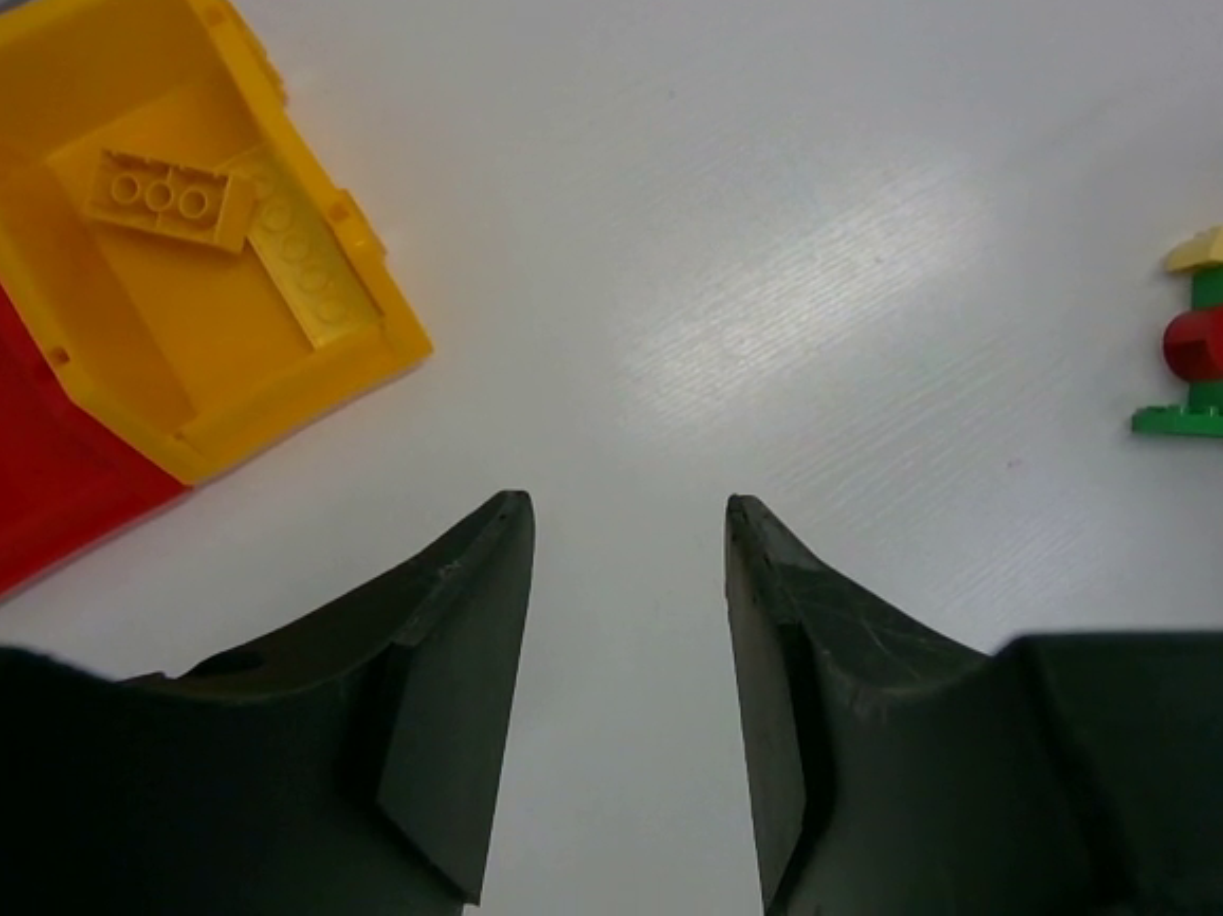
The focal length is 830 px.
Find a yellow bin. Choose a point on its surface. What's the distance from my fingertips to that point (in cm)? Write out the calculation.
Where the fingertips would meet: pixel (624, 510), depth ≈ 14.9 cm
Yellow bin: pixel (202, 290), depth ≈ 36.9 cm
Ahead = object depth - fingertip depth = 36.9 - 14.9 = 22.0 cm
Right of the fingertips ≈ -19.9 cm
Down from the fingertips ≈ -7.4 cm
Distance = √(ahead² + right² + down²) = √(22.0² + (-19.9)² + (-7.4)²) = 30.6 cm
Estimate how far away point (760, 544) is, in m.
0.114
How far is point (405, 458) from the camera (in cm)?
38.4
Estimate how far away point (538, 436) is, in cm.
39.0
